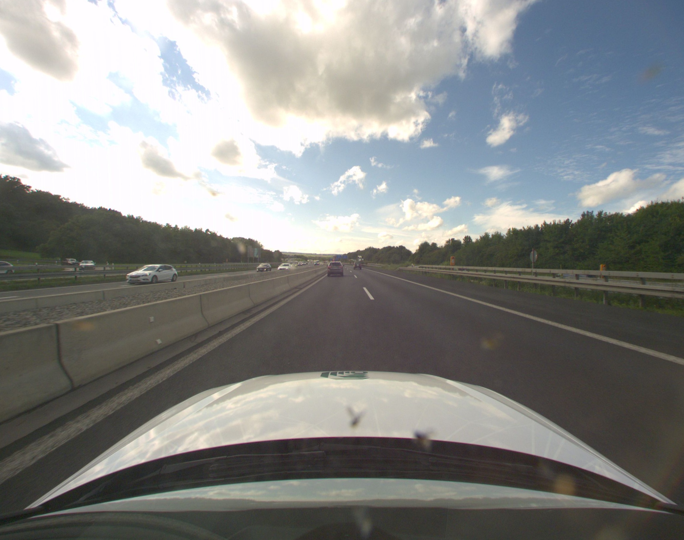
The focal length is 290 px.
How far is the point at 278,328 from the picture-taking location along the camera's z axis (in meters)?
6.93

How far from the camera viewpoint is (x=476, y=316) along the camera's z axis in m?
7.86

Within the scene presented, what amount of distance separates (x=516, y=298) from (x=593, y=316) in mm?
3747

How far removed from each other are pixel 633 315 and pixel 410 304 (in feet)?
19.5

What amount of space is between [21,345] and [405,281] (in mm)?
20868

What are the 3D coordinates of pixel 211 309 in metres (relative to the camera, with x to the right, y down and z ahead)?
(-3.48, 1.04, 7.70)

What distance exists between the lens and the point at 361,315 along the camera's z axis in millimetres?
8366

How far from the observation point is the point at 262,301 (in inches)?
458

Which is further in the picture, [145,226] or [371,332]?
[145,226]

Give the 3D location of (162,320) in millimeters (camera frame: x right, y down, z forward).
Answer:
(-3522, 970, 5663)

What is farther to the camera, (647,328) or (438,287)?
(438,287)

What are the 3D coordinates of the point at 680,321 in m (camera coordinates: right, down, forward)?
(7.97, 1.20, 6.88)

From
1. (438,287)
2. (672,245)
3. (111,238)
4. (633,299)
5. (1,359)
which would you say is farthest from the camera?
(111,238)

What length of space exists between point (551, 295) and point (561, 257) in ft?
185

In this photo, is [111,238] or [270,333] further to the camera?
[111,238]

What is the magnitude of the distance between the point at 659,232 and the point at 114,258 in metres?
107

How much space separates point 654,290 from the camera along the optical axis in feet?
29.3

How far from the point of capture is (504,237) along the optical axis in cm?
7465

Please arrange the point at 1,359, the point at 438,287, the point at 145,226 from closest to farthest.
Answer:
1. the point at 1,359
2. the point at 438,287
3. the point at 145,226

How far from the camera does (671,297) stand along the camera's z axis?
30.2 ft

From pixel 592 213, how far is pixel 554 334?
73.4 m

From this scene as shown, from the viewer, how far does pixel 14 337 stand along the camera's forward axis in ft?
10.4

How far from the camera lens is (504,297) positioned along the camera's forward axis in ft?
39.5
